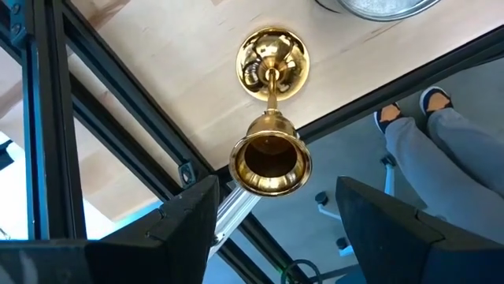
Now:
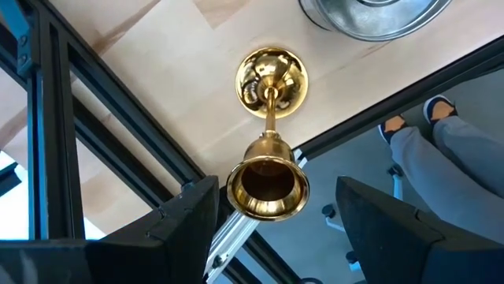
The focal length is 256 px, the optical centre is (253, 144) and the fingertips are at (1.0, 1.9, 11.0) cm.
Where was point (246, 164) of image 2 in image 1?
[250, 139]
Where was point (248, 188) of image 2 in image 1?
[250, 165]
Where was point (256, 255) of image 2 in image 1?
[250, 235]
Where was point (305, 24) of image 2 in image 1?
[308, 4]
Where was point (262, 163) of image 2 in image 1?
[265, 140]
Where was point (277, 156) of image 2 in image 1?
[281, 131]
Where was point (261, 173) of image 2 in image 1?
[264, 152]
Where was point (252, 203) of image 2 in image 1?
[254, 178]
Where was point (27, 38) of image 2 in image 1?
[21, 6]
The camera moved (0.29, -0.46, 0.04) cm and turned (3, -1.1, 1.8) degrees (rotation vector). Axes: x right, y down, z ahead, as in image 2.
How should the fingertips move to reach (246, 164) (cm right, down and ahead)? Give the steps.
Same point in image 1: (250, 139)
Lens distortion: small
With the camera's turn undone = (250, 139) rotated by (-3, 1.1, -1.8) degrees = (255, 152)
Shift in y = 152 - 164 = -12 px
Pixels from centre = 152 - 144 = 8 px
Depth = (focal length * move down - pixels from centre * move ahead) / shift = (256 * (-0.46) - 8 * 0.04) / (-12) = (-117.76 - 0.32) / (-12) = -118.08 / (-12) = 9.8 cm
Right of the camera = (x - centre x) * depth / focal length = (246 - 253) * 9.8 / 256 = -0.3 cm
Down from the camera = (y - centre y) * depth / focal length = (164 - 144) * 9.8 / 256 = 0.8 cm
From the fingertips = (right, down, depth) - fingertips = (-0.3, 0.8, 9.8) - (1.0, 1.9, 11.0) = (-1.3, -1.1, -1.2) cm
Would closing now pinch that exact spot? maybe
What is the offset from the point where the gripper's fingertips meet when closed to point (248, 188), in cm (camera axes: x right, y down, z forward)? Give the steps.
Same point in image 1: (250, 165)
Lens distortion: small
With the camera's turn undone = (250, 165) rotated by (-3, 1.1, -1.8) degrees = (256, 179)
Shift in y = 179 - 188 = -9 px, too small to triangulate
Depth ~ 11.2 cm
Right of the camera = (x - centre x) * depth / focal length = (248 - 253) * 11.2 / 256 = -0.2 cm
Down from the camera = (y - centre y) * depth / focal length = (188 - 144) * 11.2 / 256 = 1.9 cm
From the fingertips = (right, down, depth) - fingertips = (-0.2, 1.9, 11.2) - (1.0, 1.9, 11.0) = (-1.2, 0.0, 0.2) cm
Would closing now pinch that exact spot? yes
